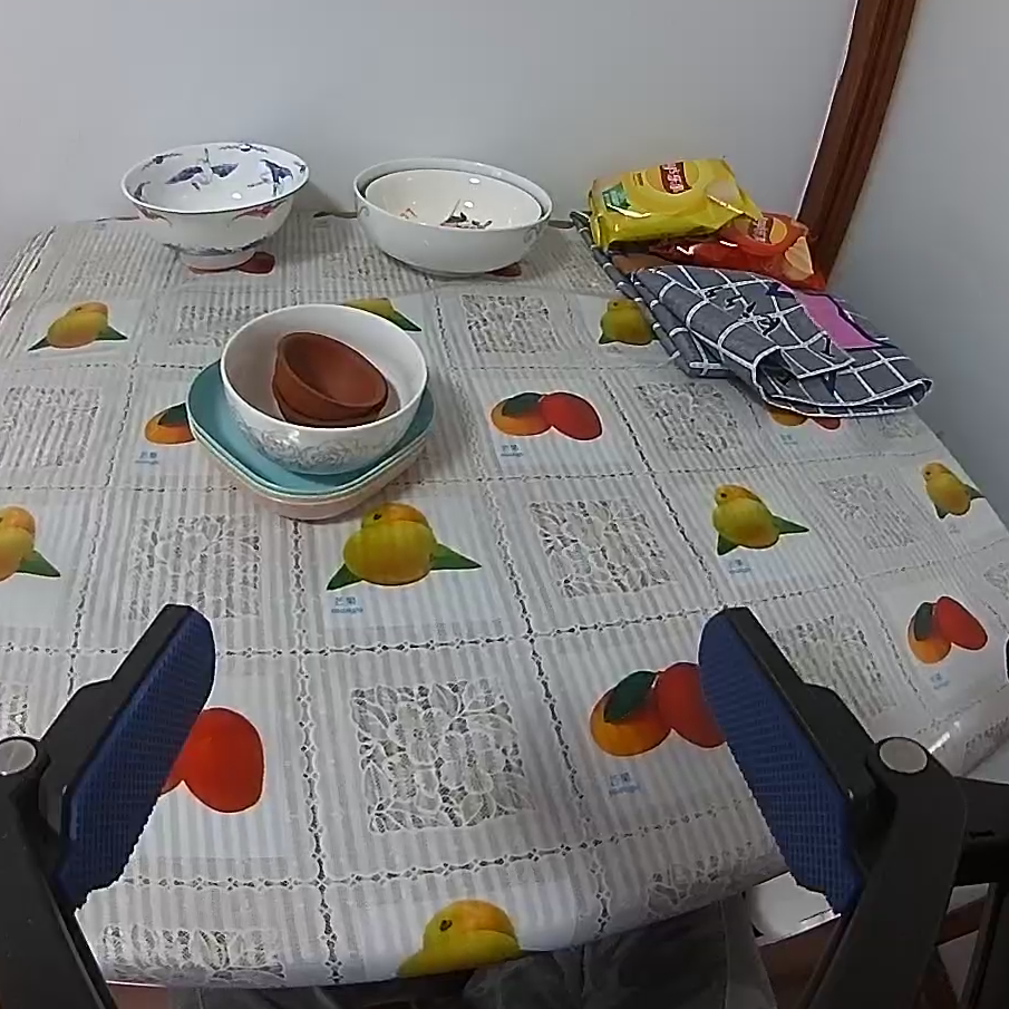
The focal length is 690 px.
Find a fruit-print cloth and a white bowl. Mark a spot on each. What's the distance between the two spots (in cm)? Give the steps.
Fruit-print cloth: pixel (397, 788), depth ≈ 28.5 cm
White bowl: pixel (248, 361), depth ≈ 39.1 cm
Offset in the image plane ≈ 22.6 cm
Depth offset = 39.1 - 28.5 = 10.6 cm
Distance = √(offset in the image plane² + depth offset²) = √(22.6² + 10.6²) = 25.0 cm
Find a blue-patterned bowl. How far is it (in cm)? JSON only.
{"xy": [260, 180], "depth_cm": 65.2}
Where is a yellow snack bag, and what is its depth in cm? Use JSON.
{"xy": [694, 195], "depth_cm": 67.0}
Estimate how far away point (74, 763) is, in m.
0.070
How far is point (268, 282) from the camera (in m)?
0.597
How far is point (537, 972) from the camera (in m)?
0.435
